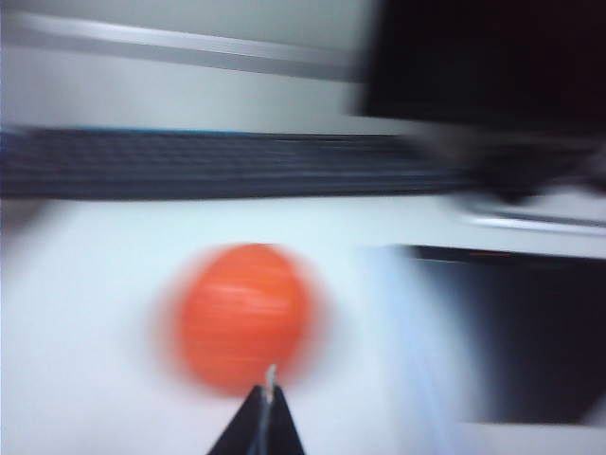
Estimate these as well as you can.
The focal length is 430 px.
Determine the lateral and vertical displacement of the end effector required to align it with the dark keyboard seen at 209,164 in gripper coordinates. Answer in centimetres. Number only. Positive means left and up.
(8.8, -6.2)

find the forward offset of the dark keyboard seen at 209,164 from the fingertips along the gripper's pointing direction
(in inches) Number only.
12.3

